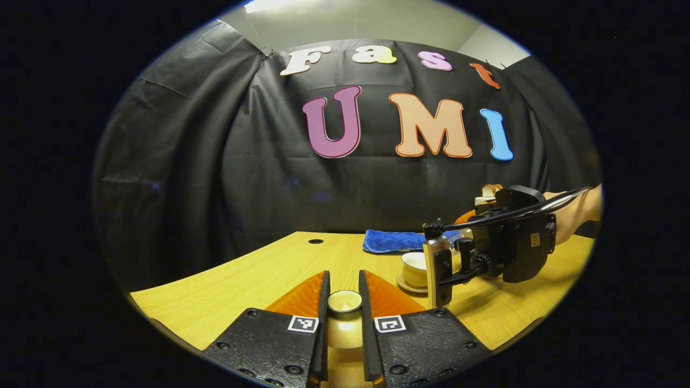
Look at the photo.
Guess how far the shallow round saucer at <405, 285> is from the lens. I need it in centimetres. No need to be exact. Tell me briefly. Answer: Roughly 23 centimeters.
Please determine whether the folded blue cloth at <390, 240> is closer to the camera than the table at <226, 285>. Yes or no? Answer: No
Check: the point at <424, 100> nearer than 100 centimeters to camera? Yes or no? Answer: Yes
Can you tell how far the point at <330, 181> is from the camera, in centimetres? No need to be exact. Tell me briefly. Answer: Roughly 68 centimeters from the viewpoint.
